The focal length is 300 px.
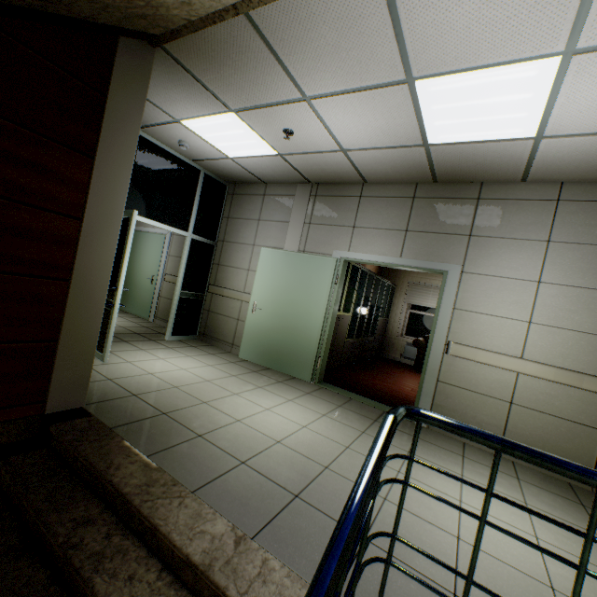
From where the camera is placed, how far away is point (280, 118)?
3410 mm

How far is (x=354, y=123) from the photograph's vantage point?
3.20m

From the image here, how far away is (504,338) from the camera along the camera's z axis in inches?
143

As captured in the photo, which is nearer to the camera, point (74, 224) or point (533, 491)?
point (74, 224)

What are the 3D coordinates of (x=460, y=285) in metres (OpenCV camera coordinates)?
(2.13, -0.17, 3.92)

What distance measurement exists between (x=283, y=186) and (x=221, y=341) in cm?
321

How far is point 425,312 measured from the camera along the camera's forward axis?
8828 mm

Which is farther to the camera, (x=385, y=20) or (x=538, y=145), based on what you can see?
(x=538, y=145)

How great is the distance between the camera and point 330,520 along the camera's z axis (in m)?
1.93

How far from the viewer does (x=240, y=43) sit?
244cm

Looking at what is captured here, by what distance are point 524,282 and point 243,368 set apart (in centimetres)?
404

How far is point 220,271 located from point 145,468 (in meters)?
4.43

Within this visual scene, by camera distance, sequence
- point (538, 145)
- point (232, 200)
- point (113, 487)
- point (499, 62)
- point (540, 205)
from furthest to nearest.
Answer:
1. point (232, 200)
2. point (540, 205)
3. point (538, 145)
4. point (499, 62)
5. point (113, 487)

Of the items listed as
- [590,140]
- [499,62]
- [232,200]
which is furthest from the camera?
[232,200]

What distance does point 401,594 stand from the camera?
4.99ft

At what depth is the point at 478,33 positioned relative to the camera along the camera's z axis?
194cm

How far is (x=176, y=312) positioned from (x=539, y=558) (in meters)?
5.59

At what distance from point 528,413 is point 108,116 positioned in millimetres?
5152

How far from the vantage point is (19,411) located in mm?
2301

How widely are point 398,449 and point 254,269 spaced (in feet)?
12.5

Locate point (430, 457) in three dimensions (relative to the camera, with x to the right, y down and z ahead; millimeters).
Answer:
(1376, 1658, 3111)

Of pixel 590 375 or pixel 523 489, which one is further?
pixel 590 375

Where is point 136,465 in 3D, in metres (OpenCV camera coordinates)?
(-1.12, 1.15, 2.06)
